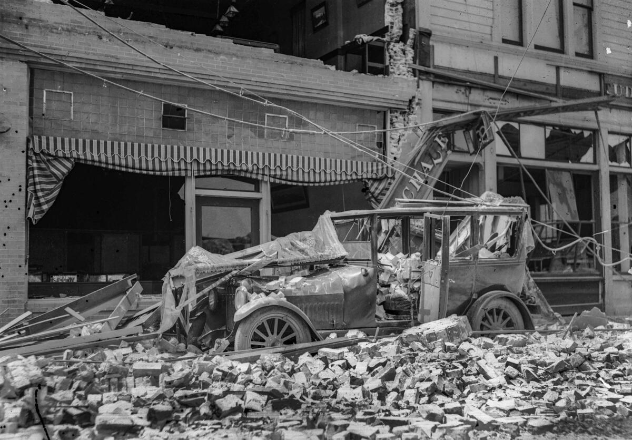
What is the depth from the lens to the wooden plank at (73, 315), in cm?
775.4
